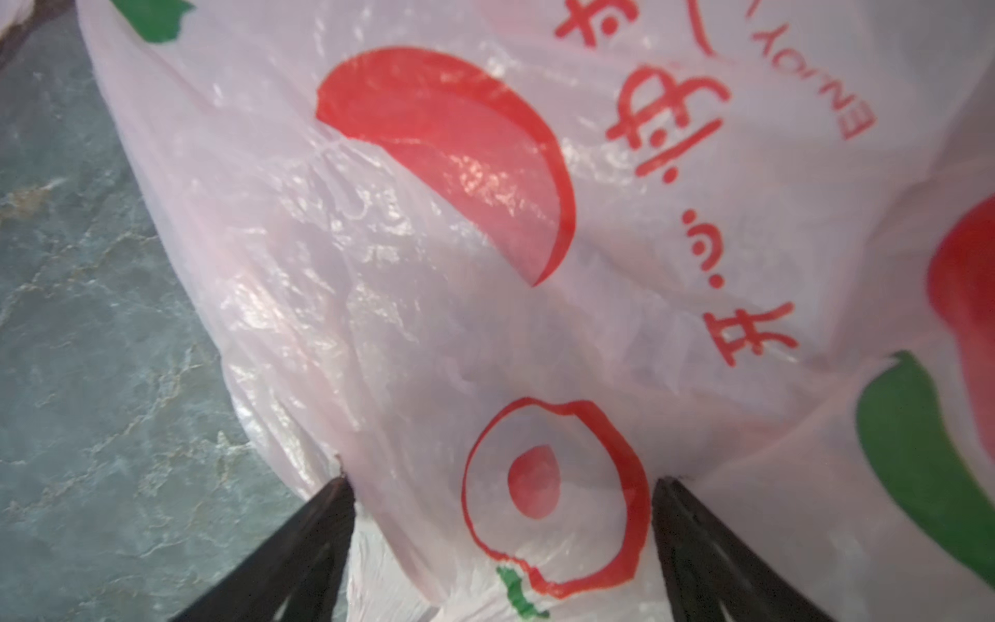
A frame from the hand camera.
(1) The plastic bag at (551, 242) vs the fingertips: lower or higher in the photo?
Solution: higher
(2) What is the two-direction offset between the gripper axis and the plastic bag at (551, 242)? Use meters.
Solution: right by 0.013 m, up by 0.060 m
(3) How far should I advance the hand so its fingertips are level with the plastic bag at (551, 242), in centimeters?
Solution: about 2.8 cm
